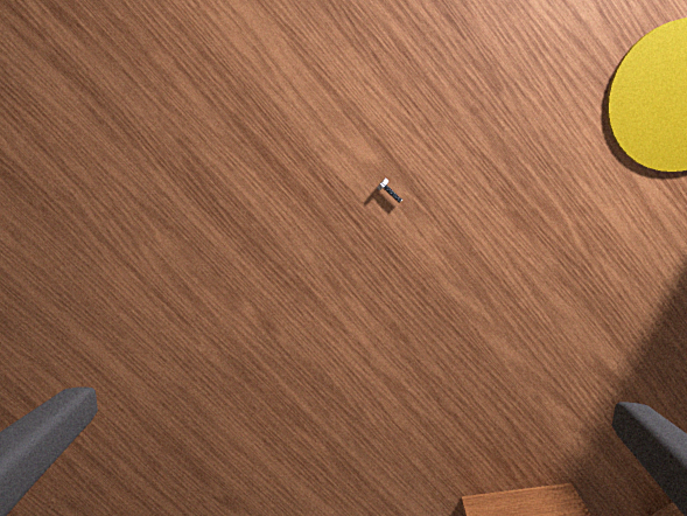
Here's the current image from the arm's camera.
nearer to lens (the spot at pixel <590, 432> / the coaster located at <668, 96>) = coaster located at <668, 96>
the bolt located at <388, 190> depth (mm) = 353
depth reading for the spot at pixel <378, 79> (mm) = 341
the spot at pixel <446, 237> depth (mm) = 367
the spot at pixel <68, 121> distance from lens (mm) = 355
